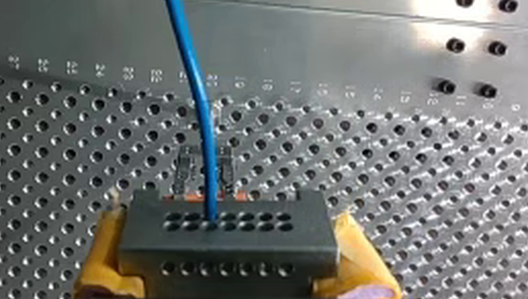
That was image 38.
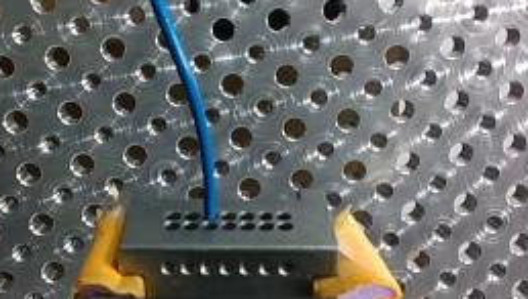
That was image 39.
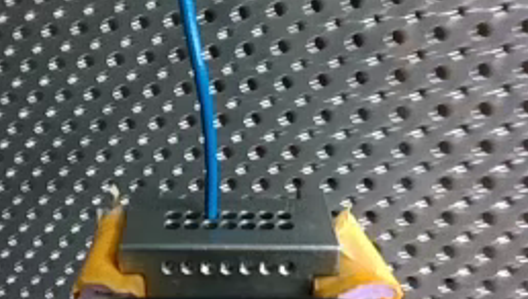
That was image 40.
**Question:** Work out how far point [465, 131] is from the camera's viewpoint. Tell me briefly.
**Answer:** Around 32.9 centimetres.

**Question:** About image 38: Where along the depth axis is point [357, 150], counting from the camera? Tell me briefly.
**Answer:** Somewhere near 46.3 centimetres.

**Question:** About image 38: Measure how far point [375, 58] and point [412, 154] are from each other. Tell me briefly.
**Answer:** Approximately 7.9 centimetres.

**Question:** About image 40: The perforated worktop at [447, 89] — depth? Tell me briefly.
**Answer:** It's 32.4 centimetres away.

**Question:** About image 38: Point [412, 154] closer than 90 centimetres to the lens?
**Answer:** Yes.

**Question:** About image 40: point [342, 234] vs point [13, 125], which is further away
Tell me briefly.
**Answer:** I think point [13, 125].

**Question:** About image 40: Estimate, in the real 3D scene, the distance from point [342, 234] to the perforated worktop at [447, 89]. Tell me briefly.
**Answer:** roughly 20.7 centimetres

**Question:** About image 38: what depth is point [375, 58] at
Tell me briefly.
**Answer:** 44.2 centimetres from the camera.

